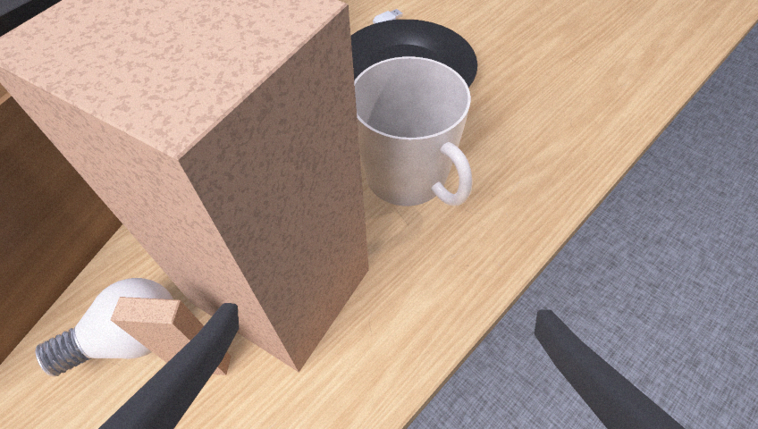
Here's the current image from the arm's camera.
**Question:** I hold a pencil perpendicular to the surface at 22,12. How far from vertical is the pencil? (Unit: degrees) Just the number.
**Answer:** 71

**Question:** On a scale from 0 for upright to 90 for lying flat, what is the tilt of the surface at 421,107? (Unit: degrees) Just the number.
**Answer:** 6

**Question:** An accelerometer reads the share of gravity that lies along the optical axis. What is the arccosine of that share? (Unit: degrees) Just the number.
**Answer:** 34

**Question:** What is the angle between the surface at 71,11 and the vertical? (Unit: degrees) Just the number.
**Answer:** 90

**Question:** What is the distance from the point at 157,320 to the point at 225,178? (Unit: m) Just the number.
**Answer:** 0.13

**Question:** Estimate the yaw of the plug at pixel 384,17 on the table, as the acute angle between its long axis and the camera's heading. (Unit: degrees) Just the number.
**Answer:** 56

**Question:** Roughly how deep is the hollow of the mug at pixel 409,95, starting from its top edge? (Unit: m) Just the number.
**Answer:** 0.09

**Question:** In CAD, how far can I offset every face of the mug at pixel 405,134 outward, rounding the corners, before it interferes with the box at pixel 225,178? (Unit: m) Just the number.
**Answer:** 0.06

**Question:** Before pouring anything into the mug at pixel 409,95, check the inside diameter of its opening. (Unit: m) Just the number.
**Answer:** 0.09

